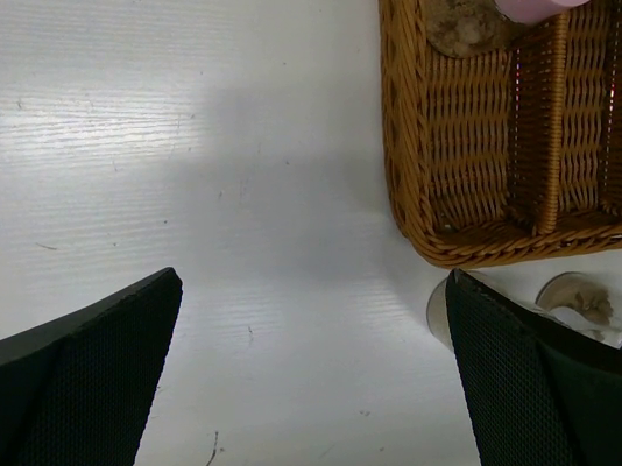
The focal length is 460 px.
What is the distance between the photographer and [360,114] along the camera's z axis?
0.320 m

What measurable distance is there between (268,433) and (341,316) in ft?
0.363

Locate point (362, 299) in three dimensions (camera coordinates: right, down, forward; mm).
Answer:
(40, 51, 352)

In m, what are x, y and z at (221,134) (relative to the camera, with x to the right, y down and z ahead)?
(-0.059, -0.065, 0.305)

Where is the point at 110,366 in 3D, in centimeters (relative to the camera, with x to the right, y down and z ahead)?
(-4.5, 3.0, 10.5)

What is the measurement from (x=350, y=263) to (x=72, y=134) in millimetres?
205

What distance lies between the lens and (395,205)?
0.325 m

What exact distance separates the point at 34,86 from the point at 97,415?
0.250 meters

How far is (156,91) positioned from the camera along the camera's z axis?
0.956 feet

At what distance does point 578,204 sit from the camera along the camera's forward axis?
360mm

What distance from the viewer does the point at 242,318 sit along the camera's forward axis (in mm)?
337

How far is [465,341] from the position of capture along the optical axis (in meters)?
0.124

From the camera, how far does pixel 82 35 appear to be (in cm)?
27.6

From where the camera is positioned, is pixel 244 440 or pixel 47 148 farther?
pixel 244 440

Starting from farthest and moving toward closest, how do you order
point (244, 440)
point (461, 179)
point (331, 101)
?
point (244, 440)
point (461, 179)
point (331, 101)

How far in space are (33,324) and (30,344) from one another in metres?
0.259

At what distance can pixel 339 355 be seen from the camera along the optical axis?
0.359m

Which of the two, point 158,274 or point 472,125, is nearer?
point 158,274

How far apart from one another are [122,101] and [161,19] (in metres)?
0.057

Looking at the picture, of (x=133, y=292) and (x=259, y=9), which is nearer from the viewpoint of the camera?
(x=133, y=292)

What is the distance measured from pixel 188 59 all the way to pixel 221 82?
0.080ft

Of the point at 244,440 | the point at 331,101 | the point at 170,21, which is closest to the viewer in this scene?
the point at 170,21

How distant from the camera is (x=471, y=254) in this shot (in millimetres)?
291
